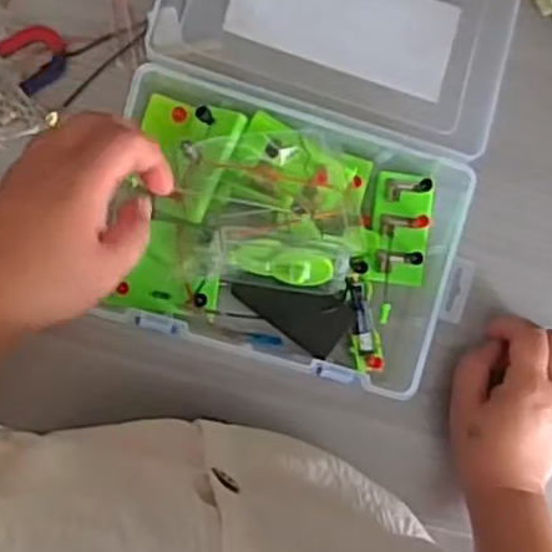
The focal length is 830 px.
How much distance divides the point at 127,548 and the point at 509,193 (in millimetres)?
432

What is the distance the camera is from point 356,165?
0.569 m

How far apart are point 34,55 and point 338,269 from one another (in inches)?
9.50

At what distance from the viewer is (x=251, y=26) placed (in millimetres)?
558

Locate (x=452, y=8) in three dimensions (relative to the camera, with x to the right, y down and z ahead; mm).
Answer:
(118, -177, 584)

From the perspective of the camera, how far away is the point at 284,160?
20.95 inches

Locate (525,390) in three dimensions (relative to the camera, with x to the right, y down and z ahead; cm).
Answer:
(16.0, 7.5, 53.6)

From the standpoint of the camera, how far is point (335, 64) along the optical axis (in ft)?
1.865

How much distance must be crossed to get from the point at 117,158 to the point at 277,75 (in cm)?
17.3

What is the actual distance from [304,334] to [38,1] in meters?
0.278

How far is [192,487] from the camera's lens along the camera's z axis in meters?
0.317

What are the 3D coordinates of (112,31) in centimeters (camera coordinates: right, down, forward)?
(-10.7, -15.7, 55.6)

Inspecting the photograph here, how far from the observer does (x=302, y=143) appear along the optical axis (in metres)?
0.532

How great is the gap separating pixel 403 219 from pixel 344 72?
10.5 centimetres

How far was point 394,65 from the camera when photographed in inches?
22.66

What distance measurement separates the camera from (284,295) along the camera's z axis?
0.562m

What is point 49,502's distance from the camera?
0.274 meters
